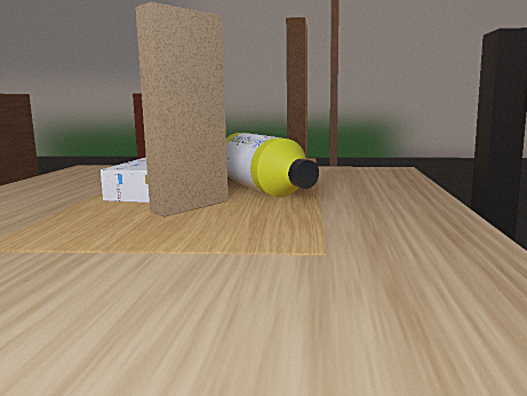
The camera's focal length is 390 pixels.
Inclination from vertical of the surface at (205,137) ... 0 degrees
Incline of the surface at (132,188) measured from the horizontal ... 90 degrees
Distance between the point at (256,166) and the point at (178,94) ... 11 cm
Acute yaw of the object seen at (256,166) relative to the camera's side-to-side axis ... 60 degrees
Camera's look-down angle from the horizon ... 14 degrees
